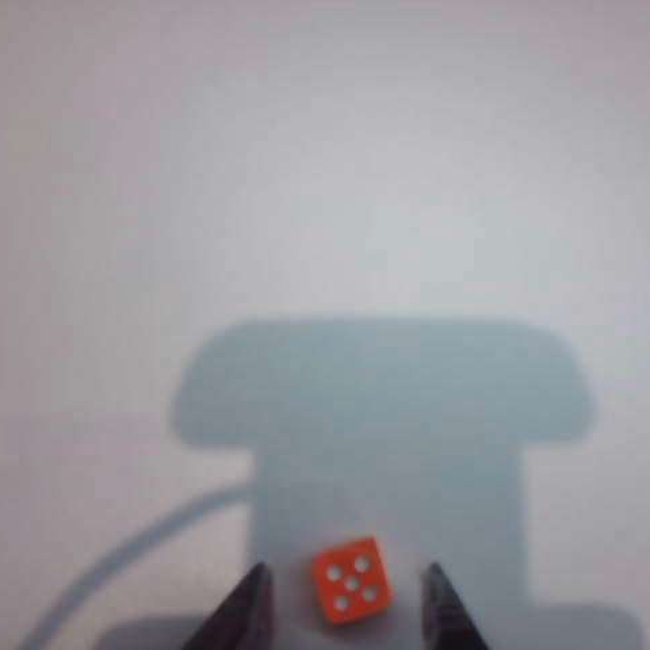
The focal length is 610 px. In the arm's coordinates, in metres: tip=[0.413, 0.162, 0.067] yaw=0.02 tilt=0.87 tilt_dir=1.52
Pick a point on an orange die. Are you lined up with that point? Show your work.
Orange die: pixel (351, 582)
Where the gripper would land, going straight down: (349, 558)
Offset right in the picture ≈ 0.000 m
Offset up in the picture ≈ -0.004 m
Picture right, in the arm's axes = (cos(yaw), sin(yaw)) = (cos(0.02), sin(0.02)) = (1.000, 0.020)
Picture up, in the arm's axes = (-sin(yaw), cos(yaw)) = (-0.020, 1.000)
Move = offset right × picture right + offset up × picture up = 0.000 × (1.000, 0.020) + (-0.004) × (-0.020, 1.000) = (0.000, -0.004) m
New position = tip + move = (0.413, 0.162) + (0.000, -0.004) = (0.413, 0.158) m
Length of the move = √(0.000² + (-0.004)²) = 0.004 m
Lined up (within 0.02 m)? 0.004 < 0.02, so yes
